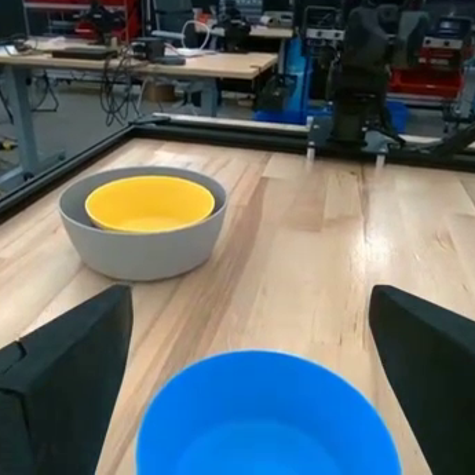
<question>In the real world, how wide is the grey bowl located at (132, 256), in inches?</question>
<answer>5.3 in wide.</answer>
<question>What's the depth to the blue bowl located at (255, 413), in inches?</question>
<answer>Close to 10.4 in.</answer>
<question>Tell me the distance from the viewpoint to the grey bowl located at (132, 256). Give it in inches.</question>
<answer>Maybe 14.6 in.</answer>
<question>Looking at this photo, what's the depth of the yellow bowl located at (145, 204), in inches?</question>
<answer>It's roughly 18.6 in from the lens.</answer>
